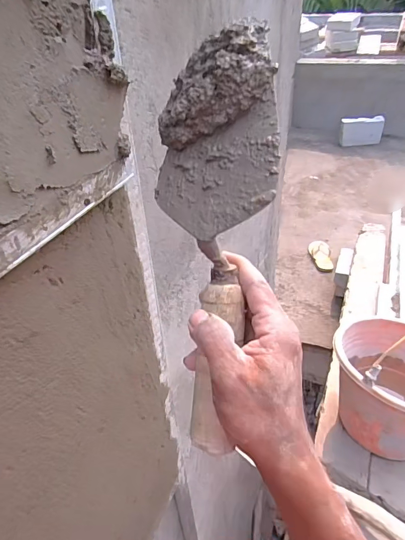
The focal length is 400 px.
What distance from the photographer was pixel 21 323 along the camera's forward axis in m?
0.368

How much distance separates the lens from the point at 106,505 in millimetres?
616

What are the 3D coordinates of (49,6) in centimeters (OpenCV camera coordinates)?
(-11.9, -20.5, 30.8)

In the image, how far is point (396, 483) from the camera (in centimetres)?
77.7

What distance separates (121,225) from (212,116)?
250 millimetres

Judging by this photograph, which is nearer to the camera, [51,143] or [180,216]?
[180,216]

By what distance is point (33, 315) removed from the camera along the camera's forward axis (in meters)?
0.380

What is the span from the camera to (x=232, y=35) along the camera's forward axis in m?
0.251

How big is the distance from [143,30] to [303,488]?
1.650ft

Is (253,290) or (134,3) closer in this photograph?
(253,290)

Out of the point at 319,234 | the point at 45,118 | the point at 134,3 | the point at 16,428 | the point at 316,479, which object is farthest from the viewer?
the point at 319,234

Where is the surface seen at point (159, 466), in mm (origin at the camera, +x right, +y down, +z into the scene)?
(-85, 389, 782)

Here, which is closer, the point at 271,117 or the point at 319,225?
the point at 271,117

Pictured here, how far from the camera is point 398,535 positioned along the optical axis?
64.2 centimetres

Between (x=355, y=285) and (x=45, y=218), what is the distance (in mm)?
1275

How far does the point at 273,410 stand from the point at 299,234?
79.93 inches

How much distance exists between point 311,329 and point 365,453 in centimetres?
80.8

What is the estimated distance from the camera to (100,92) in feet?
1.229

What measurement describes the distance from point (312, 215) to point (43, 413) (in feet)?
7.047

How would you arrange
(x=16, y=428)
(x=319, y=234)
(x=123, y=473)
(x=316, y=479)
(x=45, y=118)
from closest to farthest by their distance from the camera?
(x=316, y=479)
(x=45, y=118)
(x=16, y=428)
(x=123, y=473)
(x=319, y=234)

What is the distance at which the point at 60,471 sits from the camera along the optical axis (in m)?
0.478

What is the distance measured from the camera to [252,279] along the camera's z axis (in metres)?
0.278

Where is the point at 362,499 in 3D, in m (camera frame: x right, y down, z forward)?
(0.278, 0.400, 0.688)
